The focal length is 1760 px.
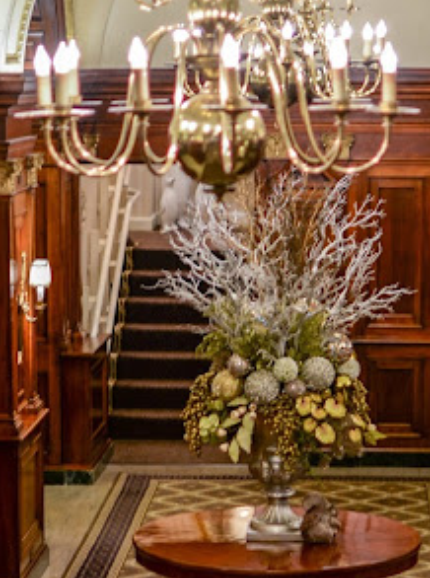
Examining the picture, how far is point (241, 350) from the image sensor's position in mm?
9192

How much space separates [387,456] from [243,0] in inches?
162

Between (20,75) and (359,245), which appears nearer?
(20,75)

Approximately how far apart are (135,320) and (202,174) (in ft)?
39.3

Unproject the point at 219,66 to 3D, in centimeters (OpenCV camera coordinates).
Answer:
(1, -53, 422)

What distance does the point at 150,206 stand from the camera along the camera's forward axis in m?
19.3

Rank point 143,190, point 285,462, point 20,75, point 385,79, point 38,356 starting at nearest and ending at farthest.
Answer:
point 385,79 → point 285,462 → point 20,75 → point 38,356 → point 143,190

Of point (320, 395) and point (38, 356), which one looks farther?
point (38, 356)

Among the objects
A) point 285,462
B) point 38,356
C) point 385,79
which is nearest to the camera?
point 385,79

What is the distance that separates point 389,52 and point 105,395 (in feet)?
35.9

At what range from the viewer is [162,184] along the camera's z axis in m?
19.3

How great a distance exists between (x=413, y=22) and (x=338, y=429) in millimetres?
7236

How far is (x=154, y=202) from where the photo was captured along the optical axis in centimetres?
1928

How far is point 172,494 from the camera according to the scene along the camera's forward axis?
13.7m

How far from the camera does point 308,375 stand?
29.7 ft

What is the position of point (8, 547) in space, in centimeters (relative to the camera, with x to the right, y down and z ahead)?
(-129, 161, 1094)

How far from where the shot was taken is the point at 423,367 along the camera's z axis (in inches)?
582

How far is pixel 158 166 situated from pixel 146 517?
862 centimetres

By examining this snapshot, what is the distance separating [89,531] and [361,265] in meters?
3.14

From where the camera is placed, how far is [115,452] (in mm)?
15065

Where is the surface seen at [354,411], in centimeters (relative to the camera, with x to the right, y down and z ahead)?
(73, 64, 921)

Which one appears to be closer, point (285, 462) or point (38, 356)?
point (285, 462)

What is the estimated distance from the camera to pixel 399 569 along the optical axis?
29.2 feet
